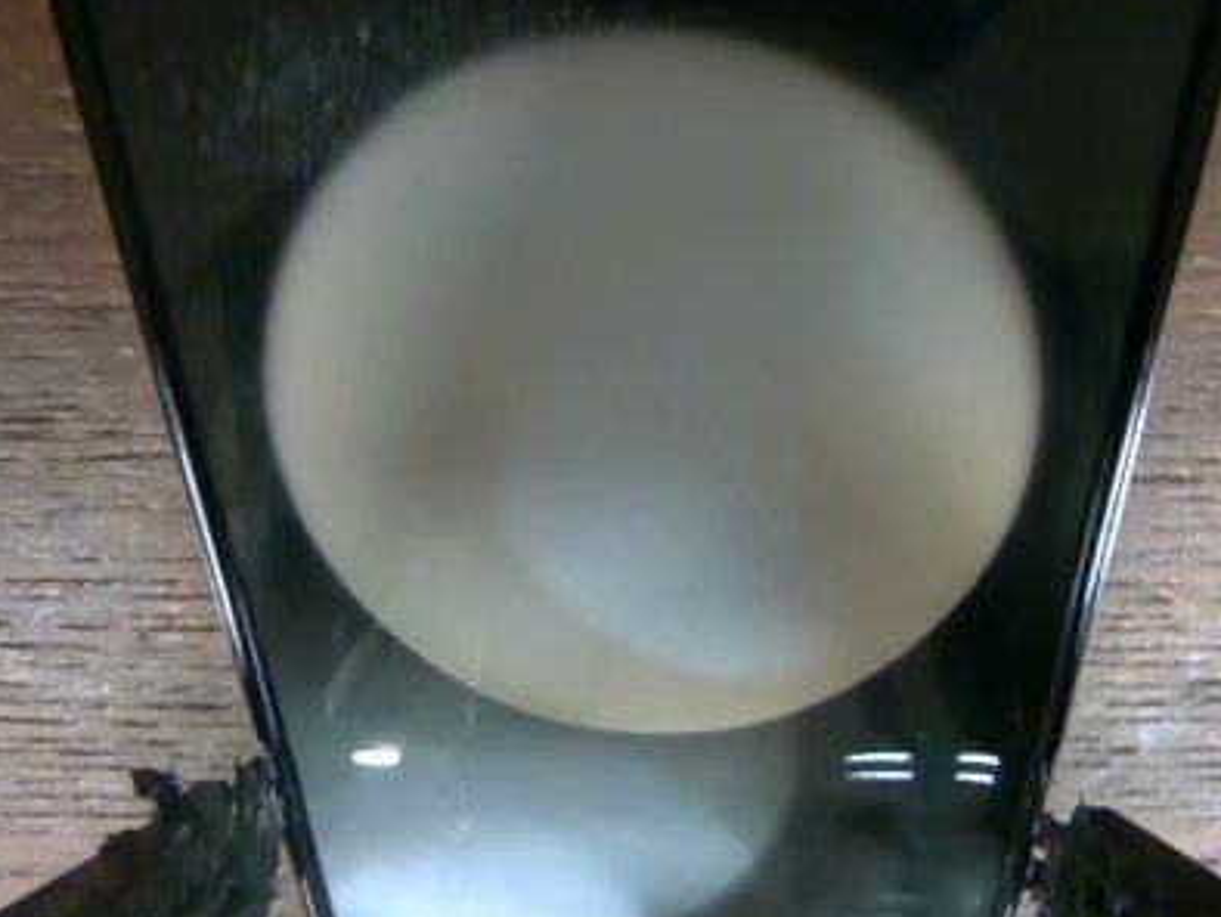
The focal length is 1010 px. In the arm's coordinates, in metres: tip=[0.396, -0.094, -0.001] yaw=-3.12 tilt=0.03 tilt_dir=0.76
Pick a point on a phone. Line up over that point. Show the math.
Phone: at (791, 850)
Where the gripper would land: (670, 837)
Offset right in the image ≈ 0.012 m
Offset up in the image ≈ -0.001 m
Image right, in the arm's axes = (cos(yaw), sin(yaw)) = (cos(-3.12), sin(-3.12)) = (-1.000, -0.022)
Image up, in the arm's axes = (-sin(yaw), cos(yaw)) = (0.022, -1.000)
Move = offset right * image right + offset up * image up = 0.012 * (-1.000, -0.022) + (-0.001) * (0.022, -1.000) = (-0.012, 0.001) m
Target = tip + move = (0.396, -0.094) + (-0.012, 0.001) = (0.384, -0.093) m
Length of the move = sqrt((-0.012)^2 + 0.001^2) = 0.012 m
Already lined up (within 0.02 m)? 0.012 < 0.02, so yes
